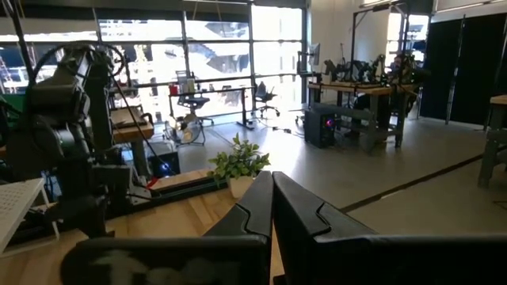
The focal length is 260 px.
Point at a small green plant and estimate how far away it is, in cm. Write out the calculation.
Location: (242, 163)
Endpoints: (223, 177), (257, 145)
Span in pixels = sqrt((257 - 223)^2 + (177 - 145)^2) = 47 px
Real span: about 13.6 cm
Depth = focal length * real span / span in pixels = 260 * 13.6 / 47 = 75.2 cm
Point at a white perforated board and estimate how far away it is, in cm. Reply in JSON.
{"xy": [18, 193], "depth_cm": 48.2}
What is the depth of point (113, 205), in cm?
67.0
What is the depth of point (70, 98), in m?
0.400
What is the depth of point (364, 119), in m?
3.316
